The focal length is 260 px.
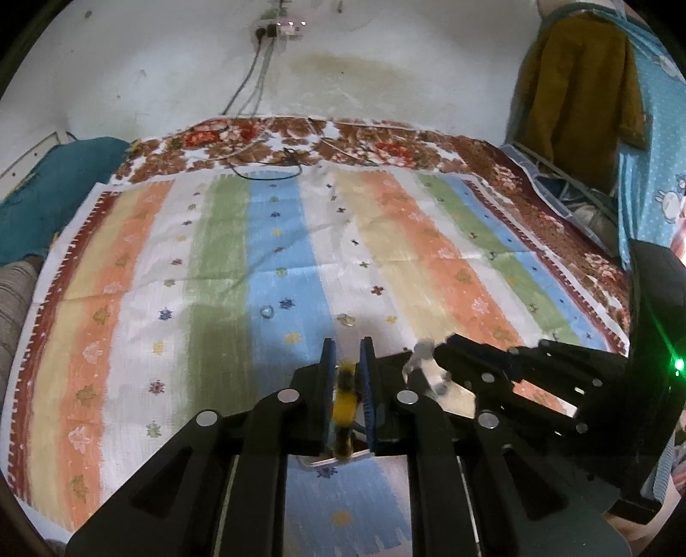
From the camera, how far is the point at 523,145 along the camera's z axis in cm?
98.1

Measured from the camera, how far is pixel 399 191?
68.5cm

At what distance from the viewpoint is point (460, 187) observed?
31.51 inches

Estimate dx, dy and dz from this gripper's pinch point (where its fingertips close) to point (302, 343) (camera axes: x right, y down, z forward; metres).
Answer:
(-0.059, 0.045, 0.207)

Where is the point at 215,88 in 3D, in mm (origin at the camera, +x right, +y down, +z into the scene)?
(-473, -696, 660)

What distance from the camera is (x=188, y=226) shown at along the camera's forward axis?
0.457 m

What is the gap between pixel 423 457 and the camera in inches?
2.02

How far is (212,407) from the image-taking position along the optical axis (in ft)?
0.813

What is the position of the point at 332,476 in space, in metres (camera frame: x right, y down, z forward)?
(-0.016, 0.202, 0.221)

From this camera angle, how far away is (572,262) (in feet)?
2.038

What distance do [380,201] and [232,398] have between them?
21.35 inches

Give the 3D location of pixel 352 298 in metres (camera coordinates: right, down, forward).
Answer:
(0.007, 0.023, 0.400)

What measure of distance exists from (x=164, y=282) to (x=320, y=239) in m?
0.287

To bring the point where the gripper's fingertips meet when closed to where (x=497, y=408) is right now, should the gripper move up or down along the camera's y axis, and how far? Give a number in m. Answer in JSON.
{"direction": "down", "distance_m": 0.027}

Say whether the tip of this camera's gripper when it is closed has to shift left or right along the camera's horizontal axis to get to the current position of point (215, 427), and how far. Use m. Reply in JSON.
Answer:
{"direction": "left", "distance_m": 0.037}

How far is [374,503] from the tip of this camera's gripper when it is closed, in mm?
205

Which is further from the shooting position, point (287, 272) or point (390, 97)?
point (390, 97)

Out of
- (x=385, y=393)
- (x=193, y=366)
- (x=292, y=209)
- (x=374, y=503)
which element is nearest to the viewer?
(x=385, y=393)

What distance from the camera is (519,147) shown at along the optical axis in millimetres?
1008

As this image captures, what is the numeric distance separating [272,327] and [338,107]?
89.7 cm

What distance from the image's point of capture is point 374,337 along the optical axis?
357 millimetres

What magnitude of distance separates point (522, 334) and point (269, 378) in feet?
1.408

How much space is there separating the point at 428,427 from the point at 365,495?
0.231 meters

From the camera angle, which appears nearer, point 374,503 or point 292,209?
point 374,503

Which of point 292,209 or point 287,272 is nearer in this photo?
point 287,272

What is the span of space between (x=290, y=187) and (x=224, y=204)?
0.170m

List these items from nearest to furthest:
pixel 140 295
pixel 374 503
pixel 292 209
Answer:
1. pixel 374 503
2. pixel 140 295
3. pixel 292 209
